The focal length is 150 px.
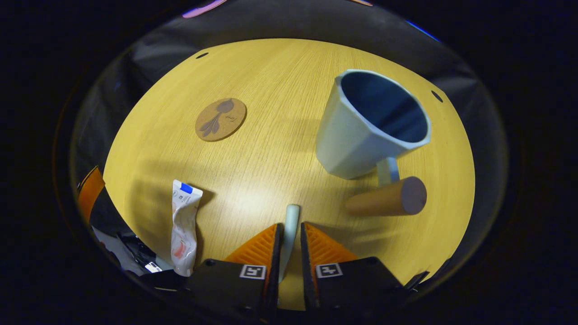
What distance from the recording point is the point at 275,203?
5.94 inches

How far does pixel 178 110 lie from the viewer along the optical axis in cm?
20.4

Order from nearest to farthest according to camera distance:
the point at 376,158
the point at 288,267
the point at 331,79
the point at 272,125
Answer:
the point at 376,158, the point at 288,267, the point at 272,125, the point at 331,79

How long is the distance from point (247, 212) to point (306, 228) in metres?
0.067

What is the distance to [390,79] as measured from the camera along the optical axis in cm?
7.9

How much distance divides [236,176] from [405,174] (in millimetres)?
225

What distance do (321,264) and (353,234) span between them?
0.277ft

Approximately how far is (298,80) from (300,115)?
10.0cm

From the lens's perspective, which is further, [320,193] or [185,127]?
[185,127]

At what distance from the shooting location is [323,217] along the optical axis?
0.475ft

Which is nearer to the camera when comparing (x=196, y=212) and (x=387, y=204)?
(x=387, y=204)

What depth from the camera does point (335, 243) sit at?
0.315ft

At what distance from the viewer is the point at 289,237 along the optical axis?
131mm

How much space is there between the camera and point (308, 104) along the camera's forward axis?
196 millimetres

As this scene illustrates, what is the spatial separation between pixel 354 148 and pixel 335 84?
5.1cm

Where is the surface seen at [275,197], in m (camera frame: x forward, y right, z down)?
(0.153, -0.015, 0.039)

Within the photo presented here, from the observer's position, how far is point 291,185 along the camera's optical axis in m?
0.157

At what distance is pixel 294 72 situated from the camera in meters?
0.226

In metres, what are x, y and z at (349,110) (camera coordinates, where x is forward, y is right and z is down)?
(0.071, 0.034, -0.036)

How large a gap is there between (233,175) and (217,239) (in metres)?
0.091

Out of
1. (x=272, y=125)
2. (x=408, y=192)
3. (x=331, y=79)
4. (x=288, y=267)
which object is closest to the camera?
(x=408, y=192)

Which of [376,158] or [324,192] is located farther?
[324,192]

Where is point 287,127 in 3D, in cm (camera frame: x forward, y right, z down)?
(18.3, -0.2, -5.8)
